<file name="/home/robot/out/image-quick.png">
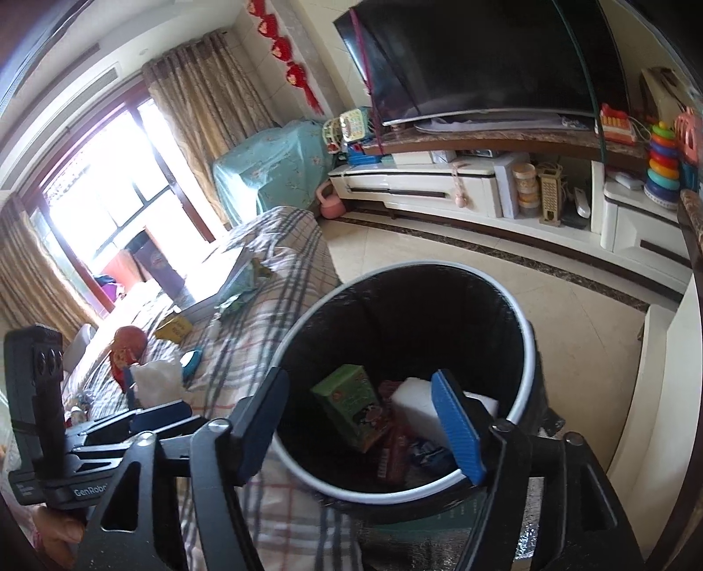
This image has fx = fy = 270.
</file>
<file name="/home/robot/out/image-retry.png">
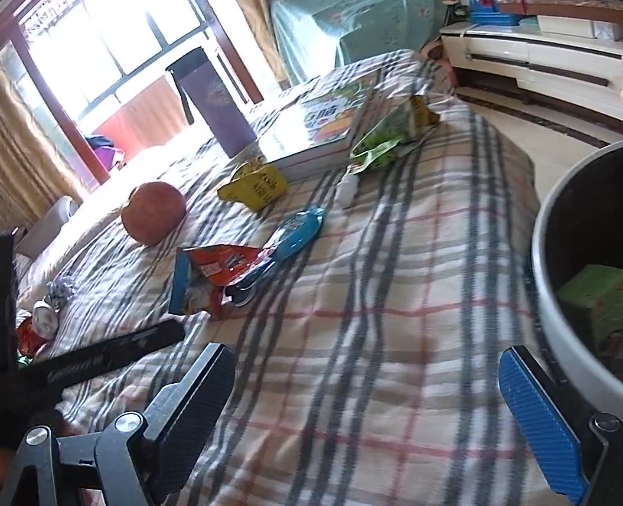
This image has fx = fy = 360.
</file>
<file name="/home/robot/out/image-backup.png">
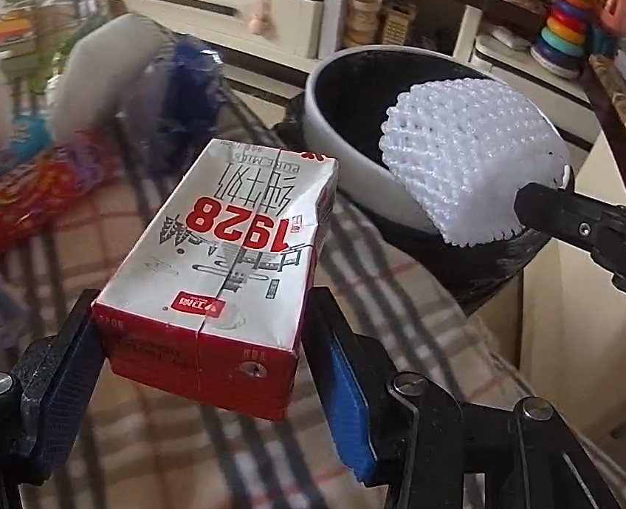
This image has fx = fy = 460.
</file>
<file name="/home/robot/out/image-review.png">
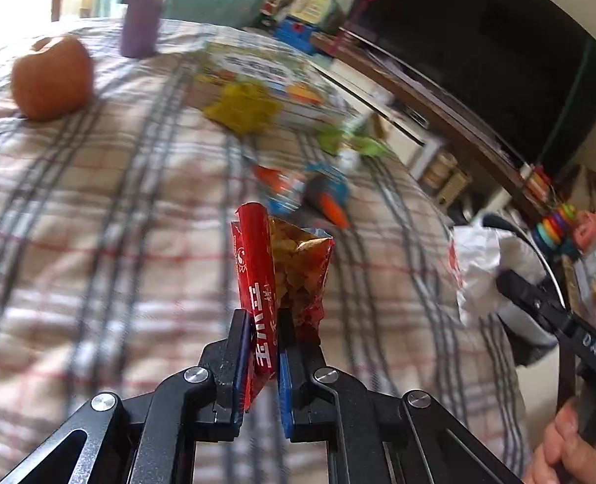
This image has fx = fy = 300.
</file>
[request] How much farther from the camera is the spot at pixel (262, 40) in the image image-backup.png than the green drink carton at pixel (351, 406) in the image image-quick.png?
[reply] 918 mm
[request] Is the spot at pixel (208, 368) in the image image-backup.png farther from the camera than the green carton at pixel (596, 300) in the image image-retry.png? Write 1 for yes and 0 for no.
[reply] 0
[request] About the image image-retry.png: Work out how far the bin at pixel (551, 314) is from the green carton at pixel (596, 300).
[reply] Roughly 69 mm
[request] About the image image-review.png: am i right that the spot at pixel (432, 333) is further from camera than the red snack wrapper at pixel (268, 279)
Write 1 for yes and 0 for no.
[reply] 1
